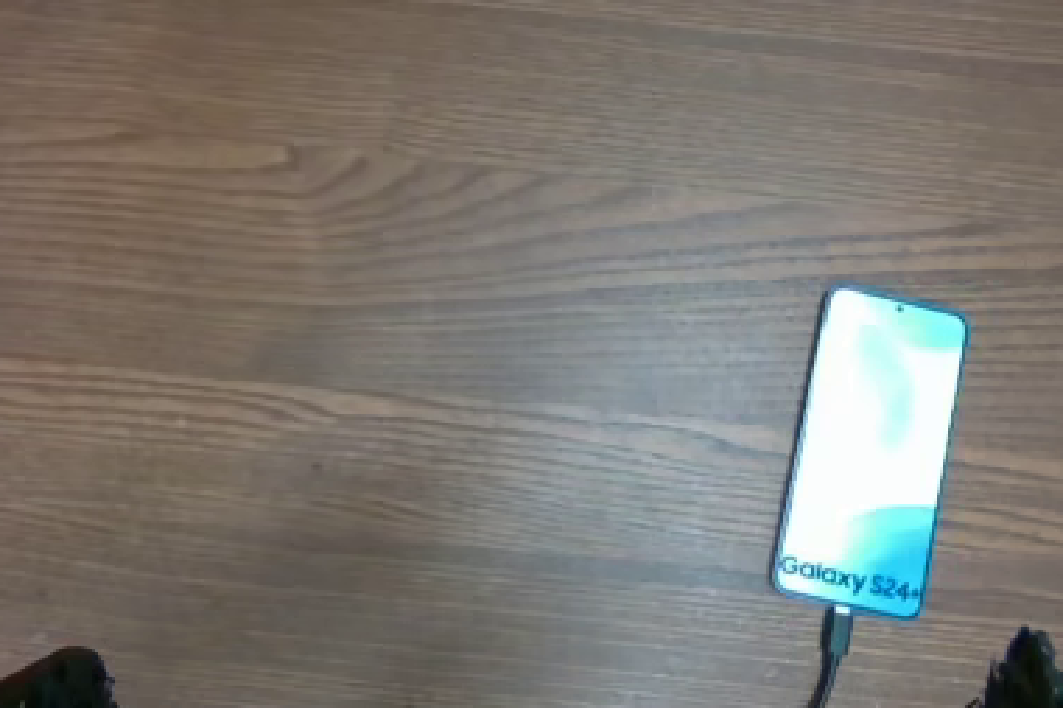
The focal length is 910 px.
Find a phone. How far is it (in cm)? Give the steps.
Position in the image: (882, 393)
Edges: (844, 604), (903, 299)
Apparent span = sqrt((903 - 844)^2 + (604 - 299)^2) = 311 px
True span: about 15.6 cm
Distance from the camera = focal length * true span / apparent span = 910 * 15.6 / 311 = 45.6 cm
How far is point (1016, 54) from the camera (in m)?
0.50
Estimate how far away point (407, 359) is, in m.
0.45
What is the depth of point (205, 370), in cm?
44.7
